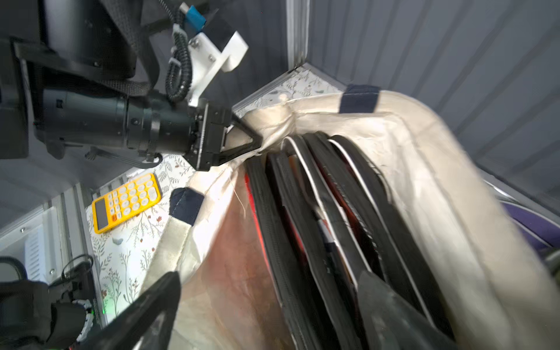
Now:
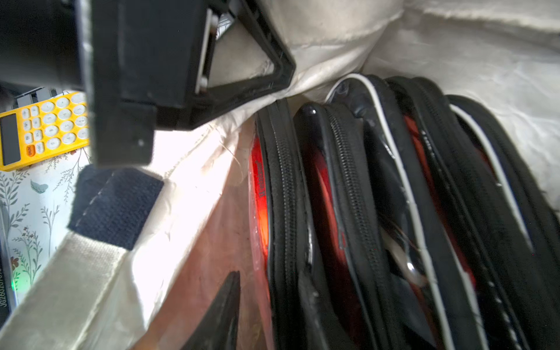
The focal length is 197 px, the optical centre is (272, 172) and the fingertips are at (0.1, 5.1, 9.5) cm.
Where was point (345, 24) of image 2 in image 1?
[274, 119]
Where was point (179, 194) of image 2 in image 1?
[211, 202]
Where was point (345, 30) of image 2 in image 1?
[275, 121]
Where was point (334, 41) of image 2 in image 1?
[273, 125]
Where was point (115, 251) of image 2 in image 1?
[186, 226]
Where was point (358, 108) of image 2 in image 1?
[289, 150]
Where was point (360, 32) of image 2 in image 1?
[281, 121]
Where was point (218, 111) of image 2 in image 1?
[229, 158]
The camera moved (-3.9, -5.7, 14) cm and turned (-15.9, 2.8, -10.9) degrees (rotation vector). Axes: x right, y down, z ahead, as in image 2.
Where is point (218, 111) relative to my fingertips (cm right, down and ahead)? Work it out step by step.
In image 1: (229, 158)
Lens distortion: small, but non-square pixels can throw off triangulation
Estimated depth ≈ 9.2 cm
Right of the camera ≈ -2.5 cm
Down from the camera ≈ -2.6 cm
Offset = (right, down, depth) - fingertips = (-2.5, -2.6, 9.2) - (0.1, 5.1, 9.5) = (-2.6, -7.7, -0.3) cm
If I closed now, would that point be between the fingertips? no
